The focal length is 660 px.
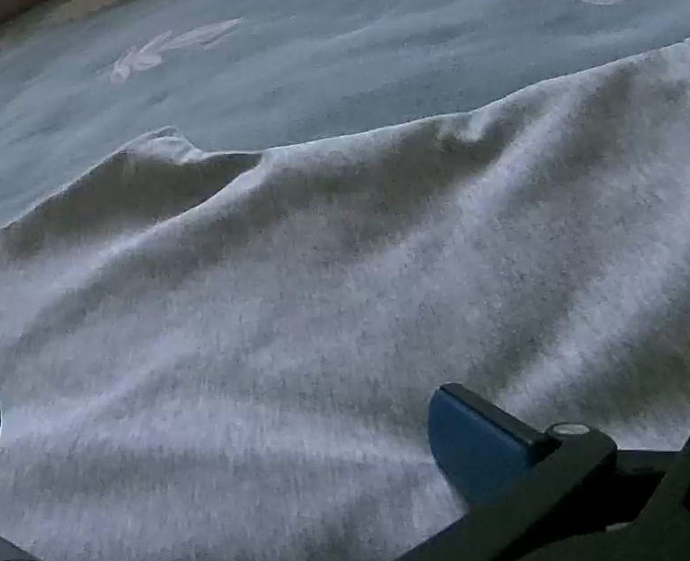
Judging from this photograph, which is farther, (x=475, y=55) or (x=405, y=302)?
(x=475, y=55)

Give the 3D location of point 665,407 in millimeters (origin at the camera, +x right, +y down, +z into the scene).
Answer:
(70, 27, 129)

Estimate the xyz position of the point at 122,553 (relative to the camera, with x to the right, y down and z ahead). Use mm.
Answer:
(-49, 64, 138)

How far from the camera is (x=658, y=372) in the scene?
0.135 metres

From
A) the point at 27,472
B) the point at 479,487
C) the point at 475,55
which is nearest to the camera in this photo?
the point at 479,487

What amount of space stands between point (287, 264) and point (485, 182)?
0.068 m

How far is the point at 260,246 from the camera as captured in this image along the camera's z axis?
0.723 feet

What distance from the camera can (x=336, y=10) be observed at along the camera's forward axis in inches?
16.15

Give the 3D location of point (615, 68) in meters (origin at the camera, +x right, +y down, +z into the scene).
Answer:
(0.091, -0.066, 0.198)

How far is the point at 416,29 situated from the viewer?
1.121ft

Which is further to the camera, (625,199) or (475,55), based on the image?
(475,55)

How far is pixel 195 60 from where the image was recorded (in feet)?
1.381

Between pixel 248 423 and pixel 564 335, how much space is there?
0.080 meters

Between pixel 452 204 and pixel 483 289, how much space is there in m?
0.039

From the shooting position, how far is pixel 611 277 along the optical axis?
158 millimetres

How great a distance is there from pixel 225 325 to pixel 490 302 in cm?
7.9

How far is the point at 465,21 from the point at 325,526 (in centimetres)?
28.2

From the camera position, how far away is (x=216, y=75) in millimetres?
385

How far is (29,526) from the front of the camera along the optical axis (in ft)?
0.492

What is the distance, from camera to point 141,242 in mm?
241

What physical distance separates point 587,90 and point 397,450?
0.424ft

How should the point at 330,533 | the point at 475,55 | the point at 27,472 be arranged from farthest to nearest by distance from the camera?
the point at 475,55
the point at 27,472
the point at 330,533
